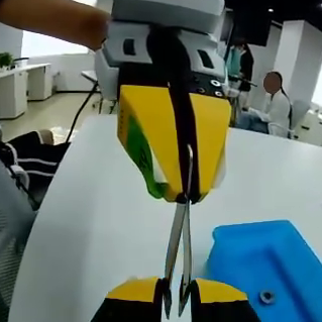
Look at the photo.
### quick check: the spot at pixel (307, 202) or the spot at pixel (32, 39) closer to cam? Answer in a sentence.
Comparing the spot at pixel (307, 202) and the spot at pixel (32, 39), the smaller distance from the camera belongs to the spot at pixel (307, 202).

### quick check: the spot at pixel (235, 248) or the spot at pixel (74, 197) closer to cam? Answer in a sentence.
Comparing the spot at pixel (235, 248) and the spot at pixel (74, 197), the smaller distance from the camera belongs to the spot at pixel (235, 248).

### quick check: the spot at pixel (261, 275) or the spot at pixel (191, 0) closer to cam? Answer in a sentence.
Comparing the spot at pixel (261, 275) and the spot at pixel (191, 0), the smaller distance from the camera belongs to the spot at pixel (191, 0).

